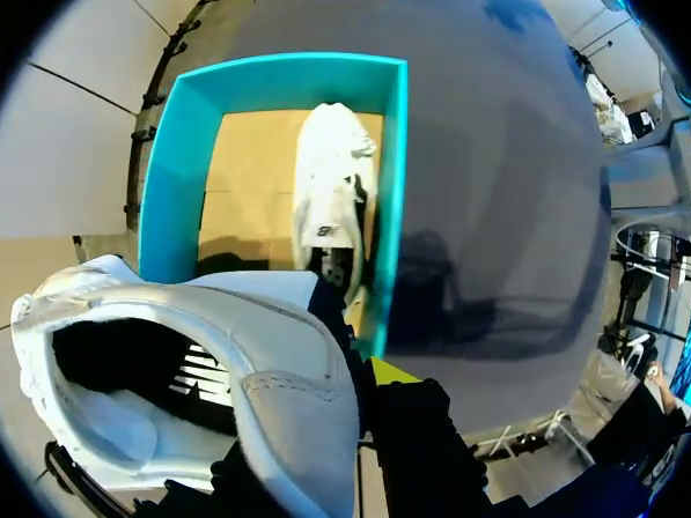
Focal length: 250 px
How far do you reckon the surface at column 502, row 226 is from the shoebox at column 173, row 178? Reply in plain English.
51.4 cm or so.
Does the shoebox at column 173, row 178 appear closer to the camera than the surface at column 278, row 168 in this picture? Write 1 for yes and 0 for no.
1
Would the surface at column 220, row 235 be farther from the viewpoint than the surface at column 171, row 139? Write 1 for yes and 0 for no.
1
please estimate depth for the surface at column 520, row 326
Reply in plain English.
It's 36.6 cm away.
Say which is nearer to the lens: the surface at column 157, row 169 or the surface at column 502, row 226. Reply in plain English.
The surface at column 157, row 169 is nearer.
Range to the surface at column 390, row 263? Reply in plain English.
It's about 22.0 cm away.
